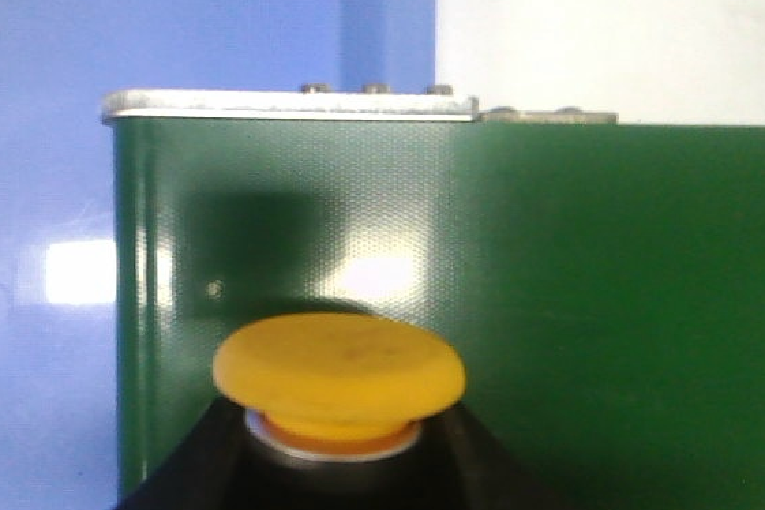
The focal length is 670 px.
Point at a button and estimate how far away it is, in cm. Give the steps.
Pixel: (338, 375)
Edges: (213, 377), (465, 377)
Apparent size = 465 − 213 = 252 px
Actual size ≈ 4.4 cm
Depth = focal length × actual size / apparent size = 670 × 4.4 / 252 = 11.7 cm
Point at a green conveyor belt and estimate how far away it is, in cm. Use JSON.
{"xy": [554, 323], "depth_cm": 15.3}
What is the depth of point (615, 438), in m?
0.156
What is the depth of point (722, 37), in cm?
22.4
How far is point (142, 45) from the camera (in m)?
0.207
